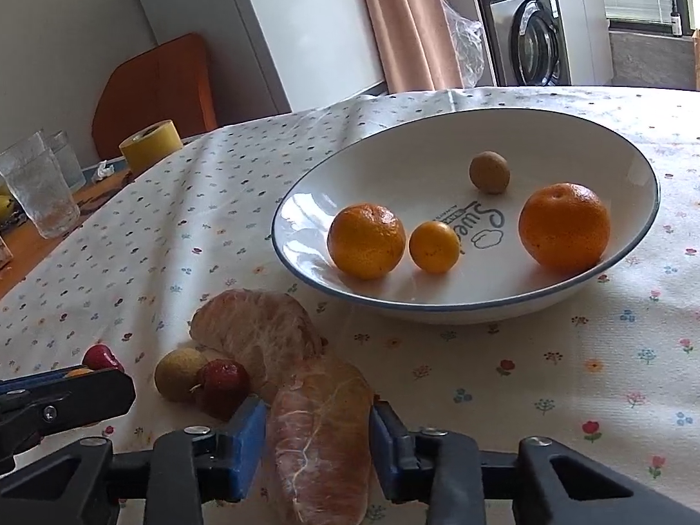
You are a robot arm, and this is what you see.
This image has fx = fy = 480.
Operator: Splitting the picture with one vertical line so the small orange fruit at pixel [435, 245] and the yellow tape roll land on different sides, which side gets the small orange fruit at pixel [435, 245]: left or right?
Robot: right
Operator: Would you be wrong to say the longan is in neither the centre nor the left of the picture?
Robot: no
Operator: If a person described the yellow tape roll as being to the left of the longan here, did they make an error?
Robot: no
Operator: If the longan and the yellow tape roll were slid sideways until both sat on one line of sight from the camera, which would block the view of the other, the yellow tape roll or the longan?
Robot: the longan
